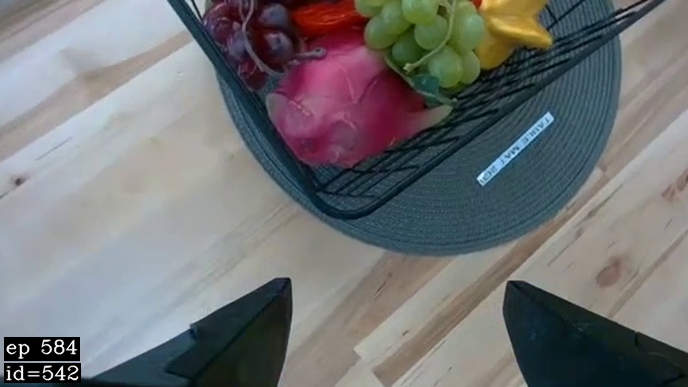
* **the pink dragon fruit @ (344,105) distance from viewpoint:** 9.6 inches
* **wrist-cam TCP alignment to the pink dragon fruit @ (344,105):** left by 1.0 inches; up by 1.6 inches
